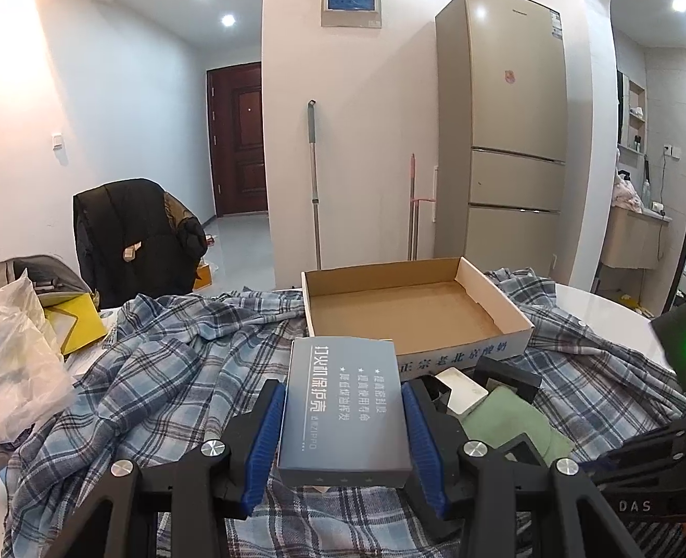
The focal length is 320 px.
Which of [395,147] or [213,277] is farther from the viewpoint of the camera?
[213,277]

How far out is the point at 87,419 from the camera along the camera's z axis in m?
0.21

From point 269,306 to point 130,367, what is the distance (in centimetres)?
20.6

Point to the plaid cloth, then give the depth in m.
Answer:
[161, 370], 0.287 m

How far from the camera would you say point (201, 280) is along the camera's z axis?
219.4 cm

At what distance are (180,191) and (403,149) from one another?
258.3cm

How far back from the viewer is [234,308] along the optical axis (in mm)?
407

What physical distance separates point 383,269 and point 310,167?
1.36m

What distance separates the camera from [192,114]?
324.0 cm

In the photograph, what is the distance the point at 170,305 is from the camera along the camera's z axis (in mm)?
416

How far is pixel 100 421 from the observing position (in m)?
0.20

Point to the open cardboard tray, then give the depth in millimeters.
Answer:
(495, 294), 378 millimeters

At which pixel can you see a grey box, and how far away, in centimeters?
(342, 414), 10.3 centimeters

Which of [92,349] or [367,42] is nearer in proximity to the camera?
[92,349]

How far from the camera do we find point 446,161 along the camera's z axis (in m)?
1.52

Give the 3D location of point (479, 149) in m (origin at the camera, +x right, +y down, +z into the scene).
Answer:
(0.572, -0.558, 1.190)

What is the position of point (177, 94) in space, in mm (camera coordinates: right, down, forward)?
(-1809, -2087, 2770)

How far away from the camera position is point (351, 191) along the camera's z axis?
1.71 meters

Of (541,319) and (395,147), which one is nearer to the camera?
(541,319)

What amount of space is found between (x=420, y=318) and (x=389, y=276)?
0.272 feet
